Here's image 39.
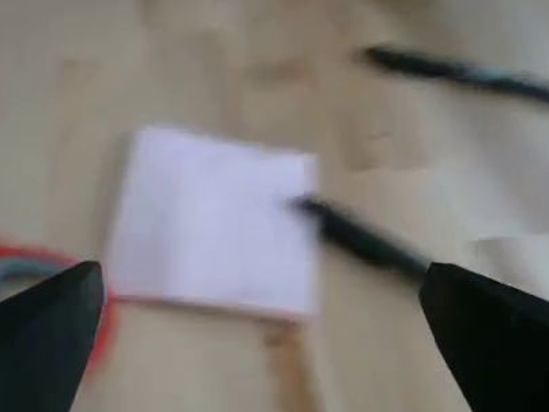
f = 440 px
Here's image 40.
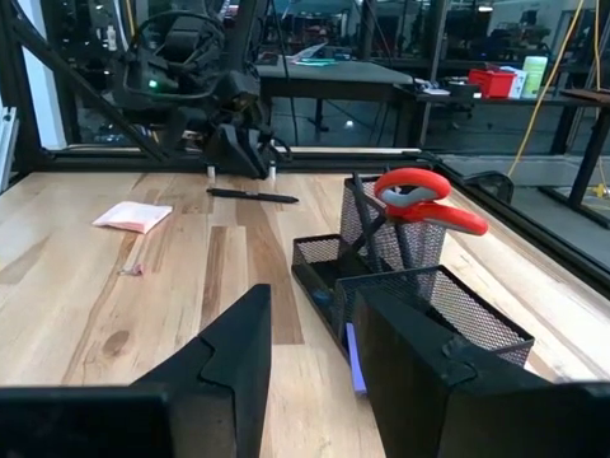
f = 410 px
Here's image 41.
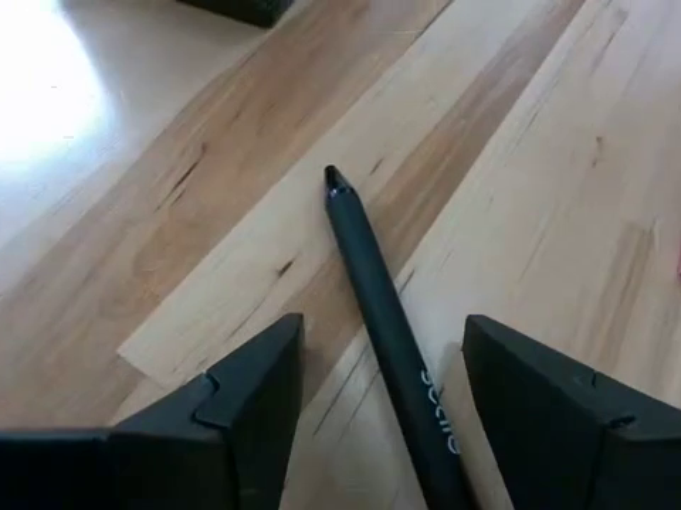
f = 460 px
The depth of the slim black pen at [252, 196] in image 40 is 62.8 cm.
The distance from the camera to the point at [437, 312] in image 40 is 36.7 cm.
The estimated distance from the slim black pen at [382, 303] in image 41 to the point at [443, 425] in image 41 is 3.1 cm.
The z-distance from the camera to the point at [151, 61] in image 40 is 50.9 cm.
